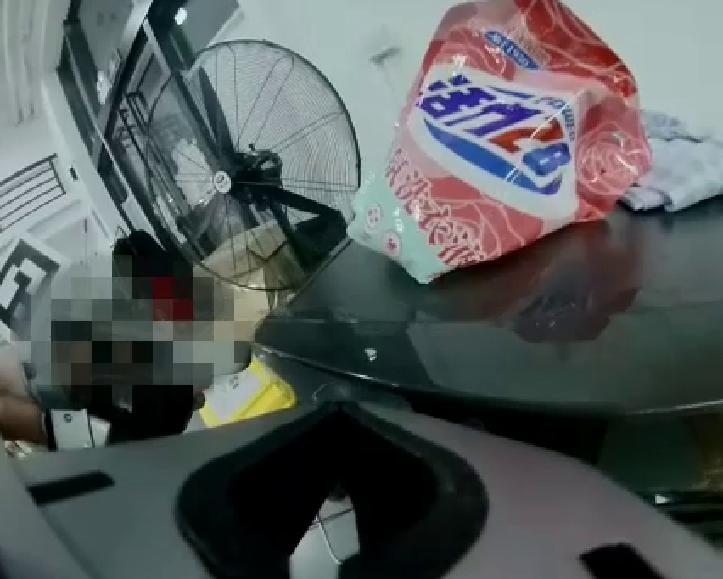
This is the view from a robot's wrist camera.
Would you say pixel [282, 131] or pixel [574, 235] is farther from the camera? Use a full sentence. Of pixel [282, 131] and pixel [574, 235], the one with the larger depth is pixel [282, 131].
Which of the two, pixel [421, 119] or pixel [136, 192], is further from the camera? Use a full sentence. Between pixel [421, 119] and pixel [136, 192], the more distant from the lens is pixel [136, 192].
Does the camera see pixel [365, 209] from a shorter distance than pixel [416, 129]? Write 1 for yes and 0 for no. 0
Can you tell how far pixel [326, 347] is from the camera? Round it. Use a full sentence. Along the camera's viewing axis, pixel [326, 347] is 18 centimeters out.
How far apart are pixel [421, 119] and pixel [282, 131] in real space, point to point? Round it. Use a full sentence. The real-world distance between pixel [421, 119] and pixel [282, 131] is approximately 60 centimeters.
